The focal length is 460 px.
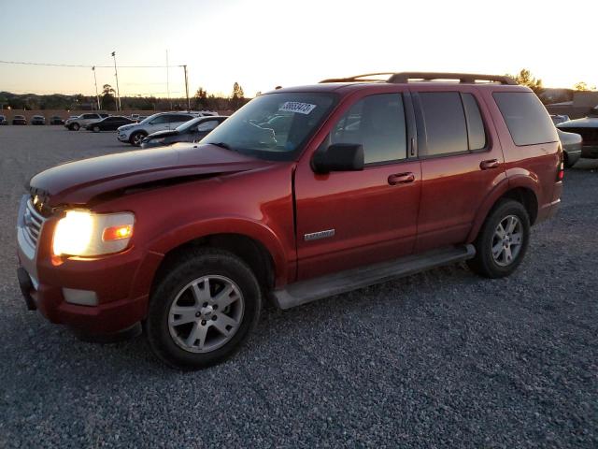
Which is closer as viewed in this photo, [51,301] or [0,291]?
[51,301]

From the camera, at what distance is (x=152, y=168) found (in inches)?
117

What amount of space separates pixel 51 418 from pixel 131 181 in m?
1.42

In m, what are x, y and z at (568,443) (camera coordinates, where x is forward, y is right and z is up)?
(2.38, 1.41, -1.14)

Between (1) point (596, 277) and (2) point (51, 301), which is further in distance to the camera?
(1) point (596, 277)

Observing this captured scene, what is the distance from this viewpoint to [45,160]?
596 inches

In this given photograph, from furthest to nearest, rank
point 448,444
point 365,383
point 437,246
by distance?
point 437,246 > point 365,383 > point 448,444

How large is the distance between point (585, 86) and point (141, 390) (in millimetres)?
94160

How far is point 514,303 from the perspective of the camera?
4.07 meters

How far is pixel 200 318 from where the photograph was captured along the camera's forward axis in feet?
9.73

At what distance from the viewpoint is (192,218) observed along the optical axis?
275 cm

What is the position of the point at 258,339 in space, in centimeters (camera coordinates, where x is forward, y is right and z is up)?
(347, -31, -87)

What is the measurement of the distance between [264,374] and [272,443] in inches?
25.5

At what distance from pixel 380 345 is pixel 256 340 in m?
0.93

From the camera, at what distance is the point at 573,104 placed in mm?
43031

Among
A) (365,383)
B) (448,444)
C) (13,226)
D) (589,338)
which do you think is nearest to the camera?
(448,444)

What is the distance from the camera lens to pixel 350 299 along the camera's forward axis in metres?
4.13

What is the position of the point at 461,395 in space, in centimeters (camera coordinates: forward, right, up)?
(278, 99, -104)

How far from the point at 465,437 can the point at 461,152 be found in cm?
248

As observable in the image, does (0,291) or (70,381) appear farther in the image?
(0,291)

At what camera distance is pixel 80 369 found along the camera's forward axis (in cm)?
305

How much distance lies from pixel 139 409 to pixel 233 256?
1.05 meters

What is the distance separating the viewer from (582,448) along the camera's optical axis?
7.71ft
